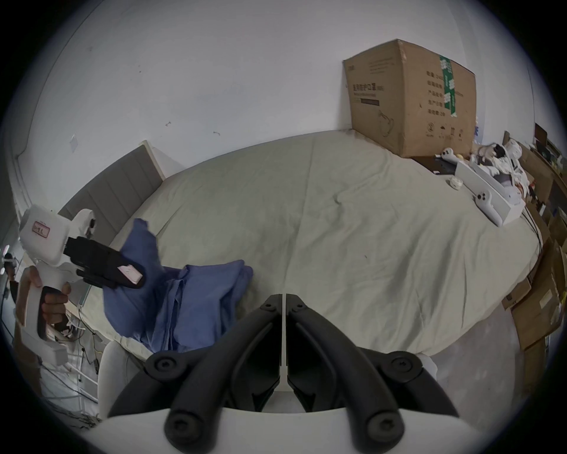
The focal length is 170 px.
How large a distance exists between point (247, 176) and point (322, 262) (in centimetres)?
48.0

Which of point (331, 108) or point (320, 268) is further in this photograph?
point (331, 108)

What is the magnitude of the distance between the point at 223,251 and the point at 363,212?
325 millimetres

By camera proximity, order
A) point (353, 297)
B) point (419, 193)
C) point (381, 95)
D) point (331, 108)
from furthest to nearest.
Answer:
point (331, 108), point (381, 95), point (419, 193), point (353, 297)

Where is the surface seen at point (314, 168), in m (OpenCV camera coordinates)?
(0.109, -0.210, 0.564)

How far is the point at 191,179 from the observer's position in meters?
0.818

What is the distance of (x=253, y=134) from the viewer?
1.009 m

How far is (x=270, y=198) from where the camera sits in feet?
1.546

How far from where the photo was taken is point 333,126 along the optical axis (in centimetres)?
98.4

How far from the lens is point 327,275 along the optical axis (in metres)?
0.263

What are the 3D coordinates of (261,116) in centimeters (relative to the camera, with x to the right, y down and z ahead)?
(-14.4, -71.9, 93.1)

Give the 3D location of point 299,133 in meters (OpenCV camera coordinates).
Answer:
(0.105, -0.636, 1.018)

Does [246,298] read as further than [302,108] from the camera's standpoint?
No

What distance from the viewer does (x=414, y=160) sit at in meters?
0.498

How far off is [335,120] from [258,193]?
87.5cm

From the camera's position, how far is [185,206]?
1.898 feet

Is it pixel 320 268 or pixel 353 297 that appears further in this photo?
pixel 320 268

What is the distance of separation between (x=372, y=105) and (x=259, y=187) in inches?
28.04

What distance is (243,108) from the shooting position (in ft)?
2.900

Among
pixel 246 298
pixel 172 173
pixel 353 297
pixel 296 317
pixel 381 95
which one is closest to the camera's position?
pixel 296 317

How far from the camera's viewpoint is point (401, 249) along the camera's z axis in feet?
0.854

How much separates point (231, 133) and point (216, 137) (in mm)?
114

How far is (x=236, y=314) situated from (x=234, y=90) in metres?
1.168
